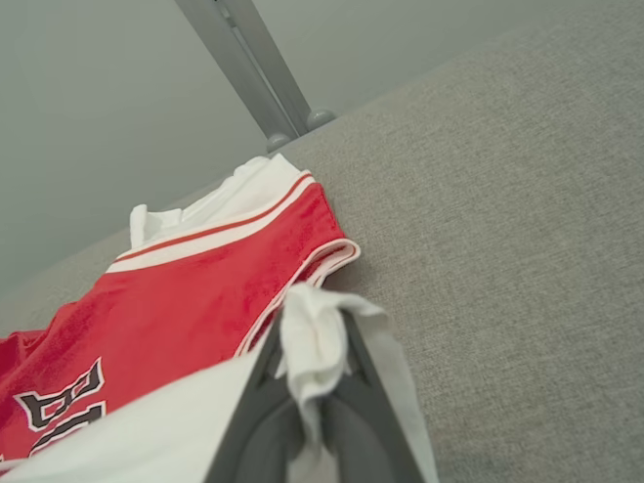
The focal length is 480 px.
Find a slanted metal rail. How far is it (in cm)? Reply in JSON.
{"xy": [228, 34], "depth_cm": 59.2}
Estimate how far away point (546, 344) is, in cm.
17.2
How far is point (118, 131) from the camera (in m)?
0.672
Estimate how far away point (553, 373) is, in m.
0.165
